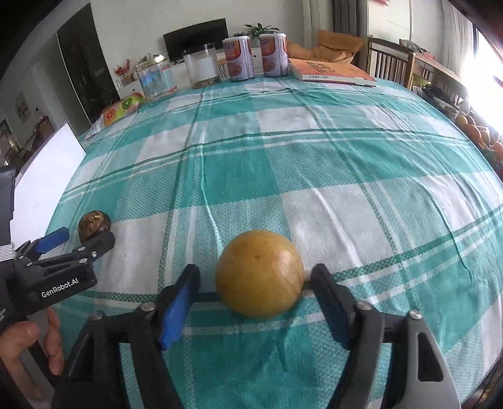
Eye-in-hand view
How distant is the round yellow-orange fruit at (259, 273) from the brown fruit at (94, 224)? Use a full sentence.
Taking depth into account, the brown fruit at (94, 224) and the round yellow-orange fruit at (259, 273) are 0.172 metres apart.

width of the round yellow-orange fruit at (259, 273)? Use a full sentence.
The real-world width of the round yellow-orange fruit at (259, 273) is close to 0.045 metres.

distance from camera to the brown fruit at (94, 224)? Use a full sentence.
The z-distance from the camera to the brown fruit at (94, 224) is 0.142 metres.

Depth of the round yellow-orange fruit at (259, 273) from the viewer? Use a full sentence.
From the look of it, the round yellow-orange fruit at (259, 273) is 0.082 metres from the camera.

